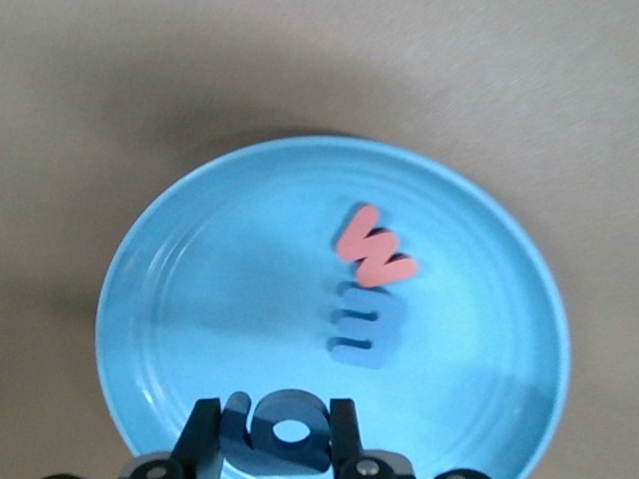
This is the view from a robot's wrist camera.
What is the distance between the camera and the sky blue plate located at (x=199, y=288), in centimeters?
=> 23.0 cm
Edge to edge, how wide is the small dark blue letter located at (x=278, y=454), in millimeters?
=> 30 mm
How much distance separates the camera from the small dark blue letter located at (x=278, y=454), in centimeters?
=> 14.3 cm
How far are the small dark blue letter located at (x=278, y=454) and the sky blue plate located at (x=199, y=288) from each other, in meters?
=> 0.103 m
